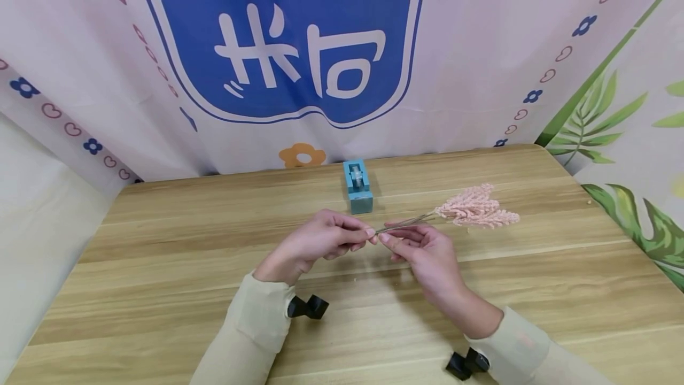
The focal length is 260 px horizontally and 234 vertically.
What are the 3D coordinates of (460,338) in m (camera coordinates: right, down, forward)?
(0.159, 0.232, 0.370)

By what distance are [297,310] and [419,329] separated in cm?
19.3

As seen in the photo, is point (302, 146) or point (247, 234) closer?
point (247, 234)

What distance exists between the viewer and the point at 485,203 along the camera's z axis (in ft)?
1.18

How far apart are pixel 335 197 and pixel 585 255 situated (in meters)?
0.47

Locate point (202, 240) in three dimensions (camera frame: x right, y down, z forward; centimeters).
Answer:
(-28.0, 9.9, 48.6)

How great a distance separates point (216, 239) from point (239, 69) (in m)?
0.33

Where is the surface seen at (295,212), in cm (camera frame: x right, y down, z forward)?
(-11.2, 4.4, 52.3)

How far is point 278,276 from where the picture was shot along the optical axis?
0.30 meters

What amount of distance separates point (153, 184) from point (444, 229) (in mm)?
655

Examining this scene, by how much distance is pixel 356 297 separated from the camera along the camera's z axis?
1.347 ft

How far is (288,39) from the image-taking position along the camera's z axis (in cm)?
38.3

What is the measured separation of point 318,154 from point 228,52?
0.27 m

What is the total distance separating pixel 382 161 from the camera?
2.050 ft

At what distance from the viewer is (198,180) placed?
23.72 inches

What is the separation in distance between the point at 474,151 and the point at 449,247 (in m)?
0.38

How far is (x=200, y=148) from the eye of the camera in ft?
1.77

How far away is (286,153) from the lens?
0.57 metres

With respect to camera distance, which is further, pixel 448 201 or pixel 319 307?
pixel 448 201

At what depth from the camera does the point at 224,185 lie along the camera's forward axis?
0.58 metres

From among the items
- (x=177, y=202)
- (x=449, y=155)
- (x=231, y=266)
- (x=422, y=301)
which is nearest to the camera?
(x=422, y=301)

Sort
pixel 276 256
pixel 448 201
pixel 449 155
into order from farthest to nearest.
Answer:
pixel 449 155 → pixel 448 201 → pixel 276 256
